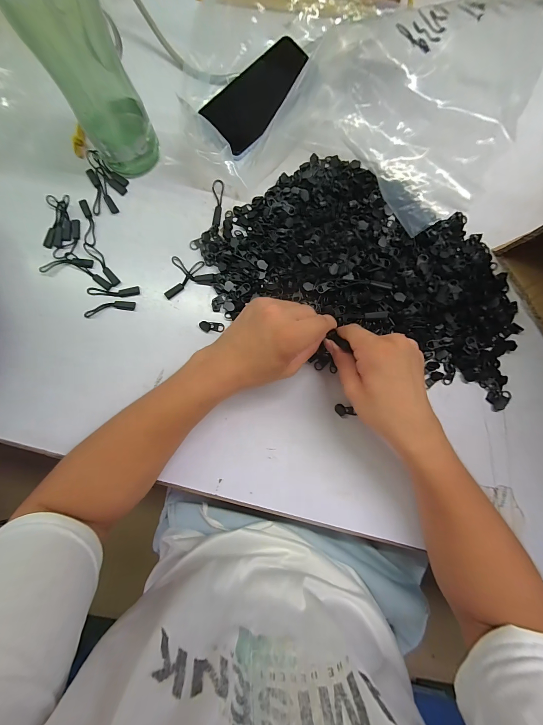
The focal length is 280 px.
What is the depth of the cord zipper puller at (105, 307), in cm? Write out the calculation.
Endpoints: (84, 312), (136, 304)
Actual size ≈ 6.2 cm
Size in the image = sqrt((136 - 84)^2 + (312 - 304)^2) = 53 px
Depth = focal length * actual size / size in the image = 280 * 6.2 / 53 = 32.8 cm
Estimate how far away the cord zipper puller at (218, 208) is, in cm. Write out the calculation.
Endpoints: (217, 179), (217, 229)
Actual size ≈ 6.1 cm
Size in the image = 229 - 179 = 50 px
Depth = focal length * actual size / size in the image = 280 * 6.1 / 50 = 34.2 cm
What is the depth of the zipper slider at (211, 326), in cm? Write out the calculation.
Endpoints: (198, 325), (224, 328)
Actual size ≈ 3.1 cm
Size in the image = sqrt((224 - 198)^2 + (328 - 325)^2) = 26 px
Depth = focal length * actual size / size in the image = 280 * 3.1 / 26 = 33.4 cm
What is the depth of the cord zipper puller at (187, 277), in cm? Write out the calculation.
Endpoints: (177, 257), (168, 300)
Actual size ≈ 5.3 cm
Size in the image = sqrt((177 - 168)^2 + (300 - 257)^2) = 44 px
Depth = focal length * actual size / size in the image = 280 * 5.3 / 44 = 33.7 cm
